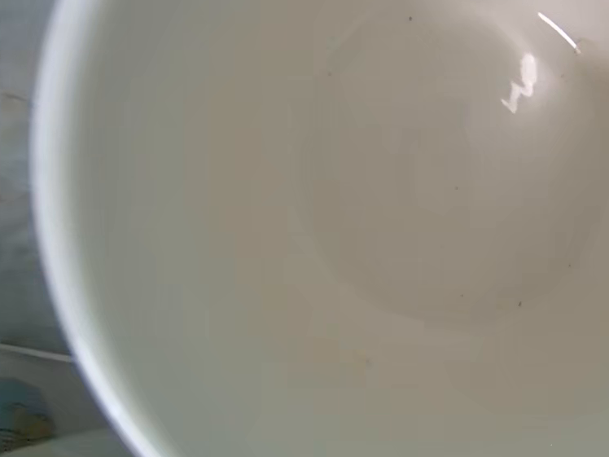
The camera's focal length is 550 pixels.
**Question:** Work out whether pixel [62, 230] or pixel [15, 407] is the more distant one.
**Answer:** Pixel [15, 407], I'd say.

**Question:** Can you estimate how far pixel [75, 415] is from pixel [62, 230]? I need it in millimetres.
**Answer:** 383mm or so.

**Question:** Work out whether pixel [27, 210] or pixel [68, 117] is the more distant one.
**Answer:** Pixel [27, 210], I'd say.

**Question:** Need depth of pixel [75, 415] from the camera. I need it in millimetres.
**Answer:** Approximately 409mm.

